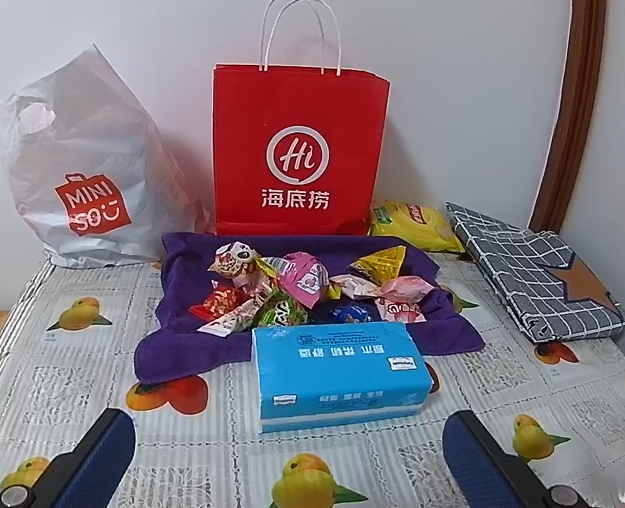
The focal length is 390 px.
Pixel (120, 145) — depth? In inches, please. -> 16.7
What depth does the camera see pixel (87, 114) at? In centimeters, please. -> 37.8
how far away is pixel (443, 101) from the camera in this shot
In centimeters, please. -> 64.9
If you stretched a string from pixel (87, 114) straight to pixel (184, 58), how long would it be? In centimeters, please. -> 22.1
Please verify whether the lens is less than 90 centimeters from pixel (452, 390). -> yep
